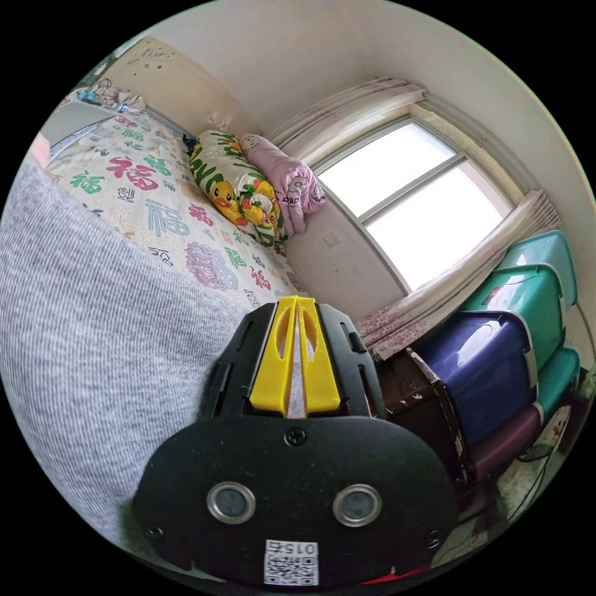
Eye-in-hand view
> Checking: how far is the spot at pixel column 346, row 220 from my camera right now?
about 128 centimetres
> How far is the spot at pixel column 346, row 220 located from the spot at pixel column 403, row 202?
about 58 centimetres
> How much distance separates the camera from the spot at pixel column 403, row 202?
about 123 centimetres
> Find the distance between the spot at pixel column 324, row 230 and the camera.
about 136 centimetres
